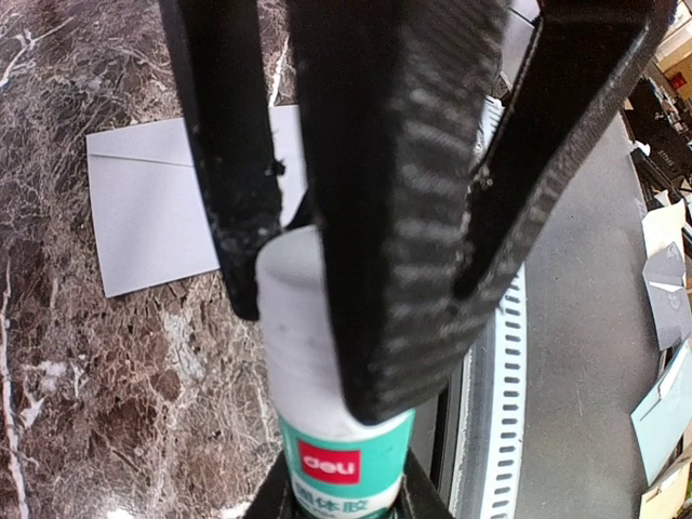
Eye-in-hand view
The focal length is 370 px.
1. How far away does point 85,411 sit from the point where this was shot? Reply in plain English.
15.2cm, roughly.
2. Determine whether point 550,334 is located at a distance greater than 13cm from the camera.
yes
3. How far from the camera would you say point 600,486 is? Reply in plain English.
It's 26.1cm away.
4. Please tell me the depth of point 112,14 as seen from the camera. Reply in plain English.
It's roughly 22.8cm from the lens.
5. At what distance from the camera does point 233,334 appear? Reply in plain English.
About 19.6cm.
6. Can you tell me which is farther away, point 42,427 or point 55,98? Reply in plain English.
Point 55,98 is further.
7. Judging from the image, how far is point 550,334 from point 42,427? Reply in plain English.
About 37.3cm apart.
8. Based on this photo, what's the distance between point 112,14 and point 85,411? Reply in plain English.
Looks like 30.5cm.
